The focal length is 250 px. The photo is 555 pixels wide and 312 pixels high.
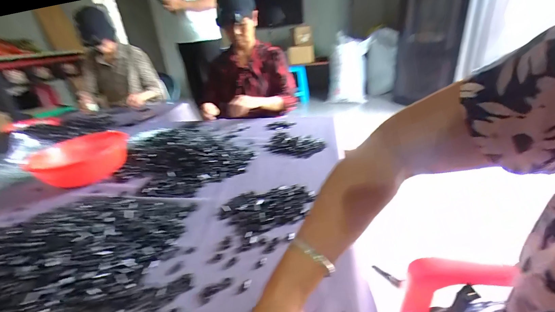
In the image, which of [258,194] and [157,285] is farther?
[258,194]

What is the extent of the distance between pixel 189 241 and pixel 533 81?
48.7cm

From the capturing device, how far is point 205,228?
498 millimetres

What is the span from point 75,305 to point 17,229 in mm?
199

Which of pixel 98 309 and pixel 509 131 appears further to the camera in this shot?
pixel 98 309

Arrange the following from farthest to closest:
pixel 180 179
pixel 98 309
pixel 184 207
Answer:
pixel 180 179, pixel 184 207, pixel 98 309

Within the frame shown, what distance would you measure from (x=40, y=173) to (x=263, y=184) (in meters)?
0.543

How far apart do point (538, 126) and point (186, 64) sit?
238.6 centimetres

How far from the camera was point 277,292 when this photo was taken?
22.9 centimetres

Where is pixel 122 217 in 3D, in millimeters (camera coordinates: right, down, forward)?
(-282, 111, 458)

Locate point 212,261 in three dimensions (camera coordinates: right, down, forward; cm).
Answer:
(-10.7, 17.3, 41.3)

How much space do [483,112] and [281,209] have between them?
375 millimetres

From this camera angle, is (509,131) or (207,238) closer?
(509,131)

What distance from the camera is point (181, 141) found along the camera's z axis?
807mm

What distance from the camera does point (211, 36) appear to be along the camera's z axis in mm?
1923

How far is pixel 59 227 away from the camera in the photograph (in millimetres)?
407

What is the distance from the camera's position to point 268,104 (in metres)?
1.083

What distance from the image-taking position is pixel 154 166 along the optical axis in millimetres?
740

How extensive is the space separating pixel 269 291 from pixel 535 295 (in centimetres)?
19.8

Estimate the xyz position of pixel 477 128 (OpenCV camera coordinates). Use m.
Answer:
(0.164, -0.022, 0.207)

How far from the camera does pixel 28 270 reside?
0.344 metres

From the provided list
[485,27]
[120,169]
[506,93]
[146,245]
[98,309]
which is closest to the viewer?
[506,93]

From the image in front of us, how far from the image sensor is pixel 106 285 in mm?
360
